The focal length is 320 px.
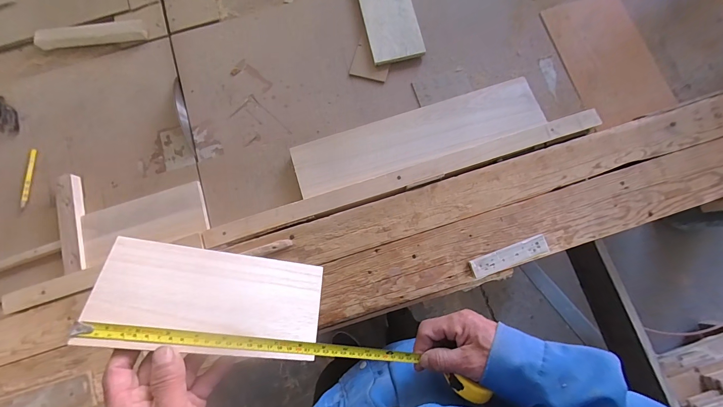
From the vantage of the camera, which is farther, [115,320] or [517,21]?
[517,21]

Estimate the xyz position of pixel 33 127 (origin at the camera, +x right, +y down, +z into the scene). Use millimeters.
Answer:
(-619, -143, 602)

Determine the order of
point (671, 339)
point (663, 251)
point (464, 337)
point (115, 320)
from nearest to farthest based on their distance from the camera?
point (115, 320) < point (464, 337) < point (663, 251) < point (671, 339)

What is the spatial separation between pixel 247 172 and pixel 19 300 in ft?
1.331

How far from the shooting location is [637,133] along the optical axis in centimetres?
50.6

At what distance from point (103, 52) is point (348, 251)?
0.622m

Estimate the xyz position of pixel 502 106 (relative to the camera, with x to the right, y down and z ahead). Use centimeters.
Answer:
(24.5, -16.8, 55.5)

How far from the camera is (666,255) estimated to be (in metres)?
1.132

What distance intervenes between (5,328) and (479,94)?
878 millimetres

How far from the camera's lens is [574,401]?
11.62 inches

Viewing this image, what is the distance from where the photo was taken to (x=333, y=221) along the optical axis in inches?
20.72

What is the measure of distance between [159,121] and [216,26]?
0.722 feet

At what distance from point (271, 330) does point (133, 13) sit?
2.272ft

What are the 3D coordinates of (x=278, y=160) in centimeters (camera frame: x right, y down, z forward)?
(-15.1, -7.9, 58.1)

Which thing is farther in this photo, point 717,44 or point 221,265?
point 717,44

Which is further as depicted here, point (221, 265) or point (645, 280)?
point (645, 280)

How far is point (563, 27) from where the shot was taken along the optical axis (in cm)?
60.0

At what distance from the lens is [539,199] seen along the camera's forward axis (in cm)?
52.4

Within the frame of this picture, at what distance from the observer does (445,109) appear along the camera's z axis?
1.839ft

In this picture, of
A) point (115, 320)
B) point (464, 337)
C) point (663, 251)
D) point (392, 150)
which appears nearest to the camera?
point (115, 320)

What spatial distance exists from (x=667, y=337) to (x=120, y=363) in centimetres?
175.7

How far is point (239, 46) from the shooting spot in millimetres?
627

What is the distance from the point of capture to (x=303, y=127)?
0.593 metres
